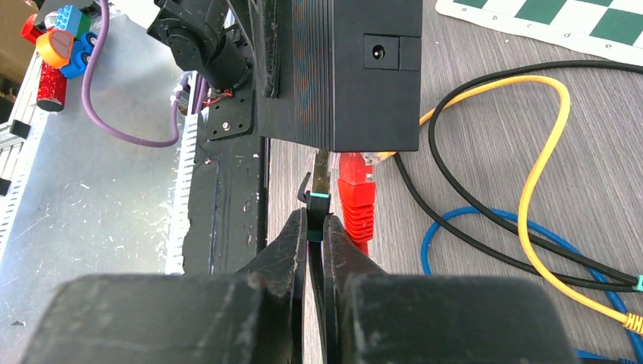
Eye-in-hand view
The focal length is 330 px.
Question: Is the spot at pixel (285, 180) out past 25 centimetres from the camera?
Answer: Yep

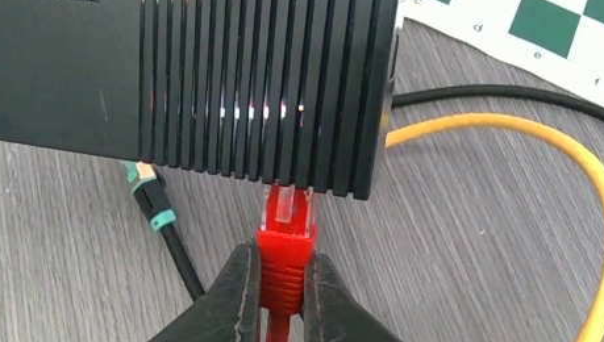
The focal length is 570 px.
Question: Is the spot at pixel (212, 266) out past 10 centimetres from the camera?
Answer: Yep

